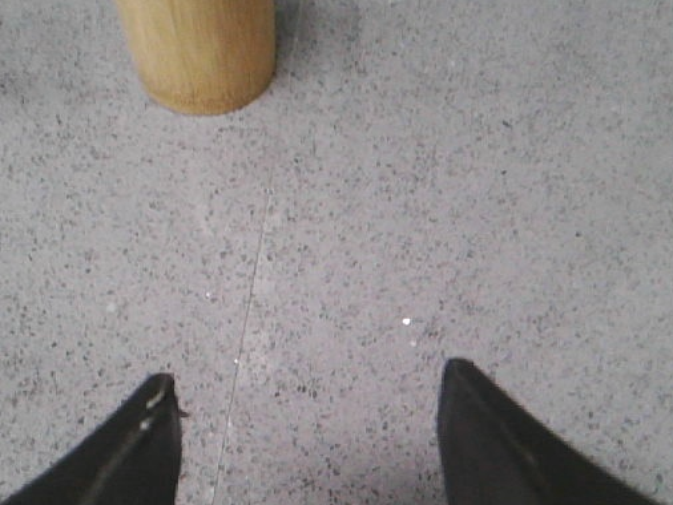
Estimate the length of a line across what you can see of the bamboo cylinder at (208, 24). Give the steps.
Physical size: about 7.7 cm
Endpoints: (123, 24), (274, 24)
Size in pixels = 274 - 123 = 151 px
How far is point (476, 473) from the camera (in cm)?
9.4
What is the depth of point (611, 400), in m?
0.278
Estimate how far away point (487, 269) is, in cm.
31.0
